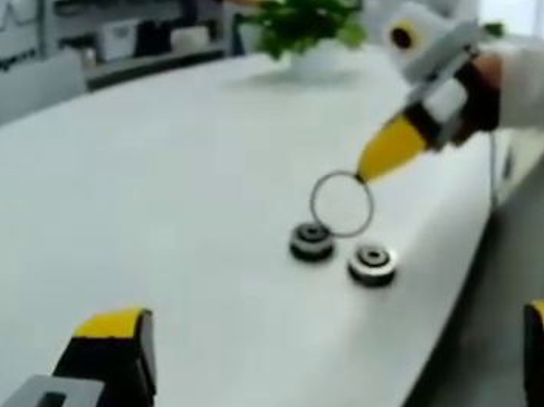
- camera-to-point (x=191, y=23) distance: 272.5 cm.
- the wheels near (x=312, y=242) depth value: 29.4 cm.
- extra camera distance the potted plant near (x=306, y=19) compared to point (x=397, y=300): 54.2 cm.
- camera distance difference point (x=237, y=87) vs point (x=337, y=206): 51.6 cm.
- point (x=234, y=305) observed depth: 26.2 cm.
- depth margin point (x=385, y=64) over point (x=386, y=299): 94.2 cm.
